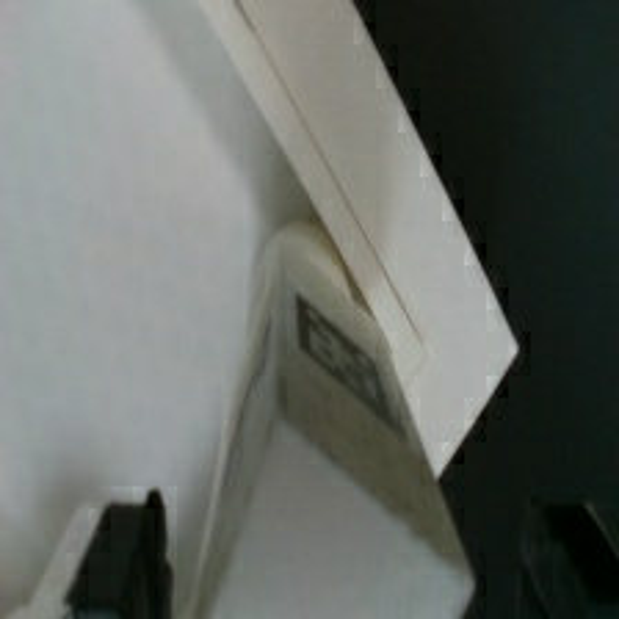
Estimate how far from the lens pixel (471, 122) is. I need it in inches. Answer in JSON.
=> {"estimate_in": 5.7}
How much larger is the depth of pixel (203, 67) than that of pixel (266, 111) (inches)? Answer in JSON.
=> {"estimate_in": 0.8}
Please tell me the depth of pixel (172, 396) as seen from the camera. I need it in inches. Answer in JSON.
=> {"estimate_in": 5.9}
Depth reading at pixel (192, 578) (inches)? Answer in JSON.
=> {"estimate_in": 6.4}
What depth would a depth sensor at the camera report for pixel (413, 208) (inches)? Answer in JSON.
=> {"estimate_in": 4.7}
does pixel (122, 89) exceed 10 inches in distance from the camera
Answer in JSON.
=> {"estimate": false}
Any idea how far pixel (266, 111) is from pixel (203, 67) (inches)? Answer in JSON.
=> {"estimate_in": 1.3}
